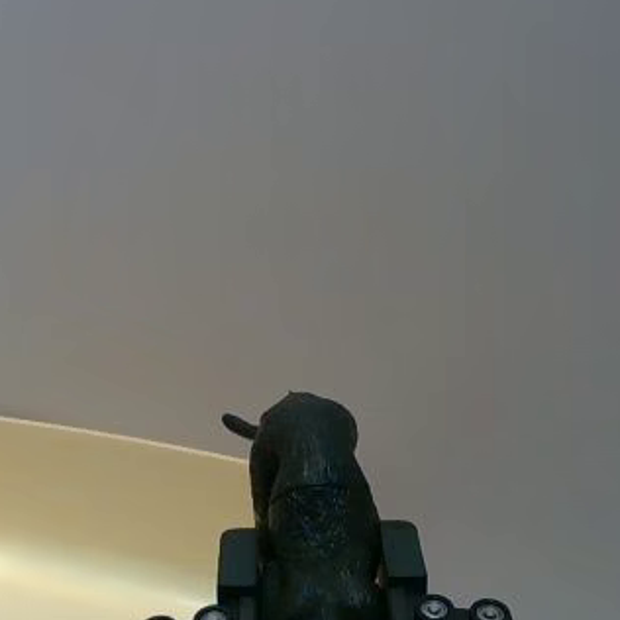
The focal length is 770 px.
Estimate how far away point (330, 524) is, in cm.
16.3
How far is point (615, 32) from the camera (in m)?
0.252
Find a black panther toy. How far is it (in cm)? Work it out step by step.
Position in the image: (307, 475)
Opposite edges: (264, 561), (378, 543)
Apparent size = √((378 - 264)² + (561 - 543)²) = 115 px
Physical size ≈ 2.5 cm
Depth = focal length × physical size / apparent size = 770 × 2.5 / 115 = 16.7 cm
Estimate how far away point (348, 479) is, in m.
0.171
